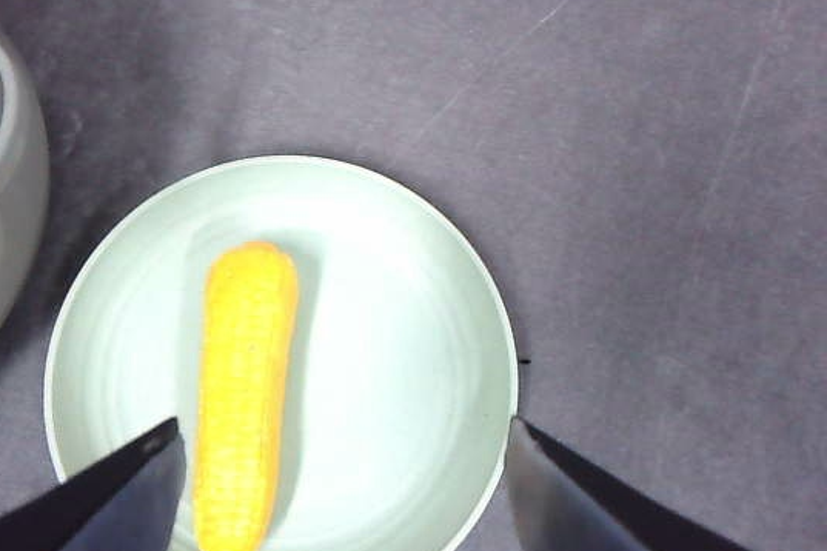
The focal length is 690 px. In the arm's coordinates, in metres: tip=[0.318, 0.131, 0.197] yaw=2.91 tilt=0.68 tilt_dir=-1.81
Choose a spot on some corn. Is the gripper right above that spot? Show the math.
Corn: at (250, 294)
Where the gripper would land: (337, 482)
Offset right in the image ≈ -0.038 m
Offset up in the image ≈ 0.073 m
Image right, in the arm's axes = (cos(yaw), sin(yaw)) = (cos(2.91), sin(2.91)) = (-0.973, 0.230)
Image up, in the arm's axes = (-sin(yaw), cos(yaw)) = (-0.230, -0.973)
Move = offset right · image right + offset up · image up = -0.038 · (-0.973, 0.230) + 0.073 · (-0.230, -0.973) = (0.020, -0.080) m
Target = tip + move = (0.318, 0.131) + (0.020, -0.080) = (0.338, 0.051) m
Length of the move = √(0.020² + (-0.080)²) = 0.082 m
Lined up (within 0.02 m)? 0.082 ≥ 0.02, so no
